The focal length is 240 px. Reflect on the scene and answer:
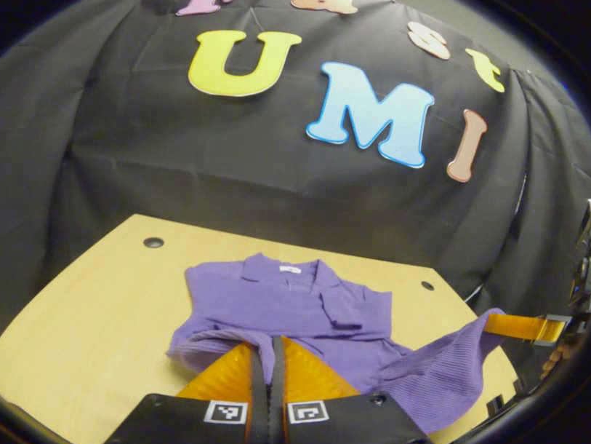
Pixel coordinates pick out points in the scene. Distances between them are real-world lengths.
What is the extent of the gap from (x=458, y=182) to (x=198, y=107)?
0.952 metres

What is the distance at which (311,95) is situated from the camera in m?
0.610

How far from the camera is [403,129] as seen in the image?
0.636m

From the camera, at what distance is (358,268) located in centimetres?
73.1

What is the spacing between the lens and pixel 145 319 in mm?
319

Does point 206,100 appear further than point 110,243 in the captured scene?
Yes

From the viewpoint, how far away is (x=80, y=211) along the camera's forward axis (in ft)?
2.475

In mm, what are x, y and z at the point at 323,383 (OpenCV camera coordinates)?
(17, 89, 88)

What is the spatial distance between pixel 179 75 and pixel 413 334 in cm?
111.8

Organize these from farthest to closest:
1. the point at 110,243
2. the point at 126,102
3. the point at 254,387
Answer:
the point at 126,102 → the point at 110,243 → the point at 254,387

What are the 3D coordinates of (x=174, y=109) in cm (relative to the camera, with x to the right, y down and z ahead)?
(-38.9, -43.9, 62.0)

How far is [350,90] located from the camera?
1.991 feet

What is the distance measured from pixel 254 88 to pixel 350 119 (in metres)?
0.319

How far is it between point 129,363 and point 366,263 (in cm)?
74.7

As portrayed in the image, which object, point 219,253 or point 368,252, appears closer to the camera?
point 219,253

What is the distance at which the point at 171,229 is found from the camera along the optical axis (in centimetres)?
67.2

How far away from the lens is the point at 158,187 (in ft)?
2.359

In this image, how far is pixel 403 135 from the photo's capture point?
64.4 cm

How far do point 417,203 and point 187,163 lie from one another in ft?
2.634

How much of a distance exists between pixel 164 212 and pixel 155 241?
0.704ft

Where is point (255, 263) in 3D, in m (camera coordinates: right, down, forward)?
(-0.103, 0.122, 0.592)

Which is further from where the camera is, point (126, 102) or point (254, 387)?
point (126, 102)

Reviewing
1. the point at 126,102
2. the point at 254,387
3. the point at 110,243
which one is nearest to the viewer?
the point at 254,387
